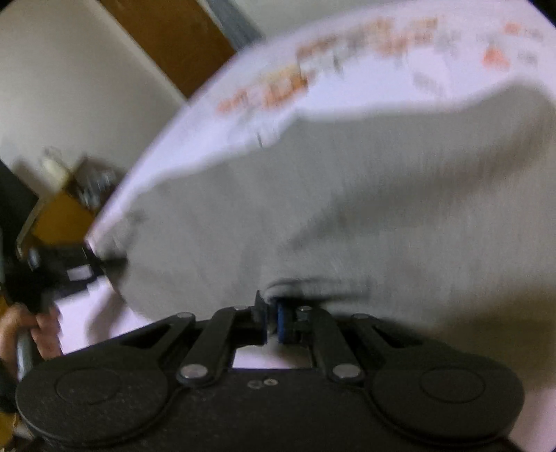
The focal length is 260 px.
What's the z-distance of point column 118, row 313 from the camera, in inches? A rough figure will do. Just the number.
12

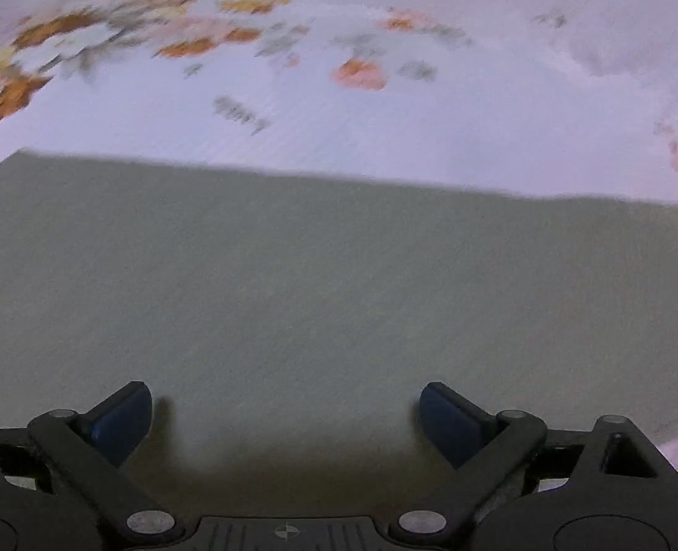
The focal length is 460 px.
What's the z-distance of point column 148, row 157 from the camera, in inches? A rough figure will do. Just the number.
11

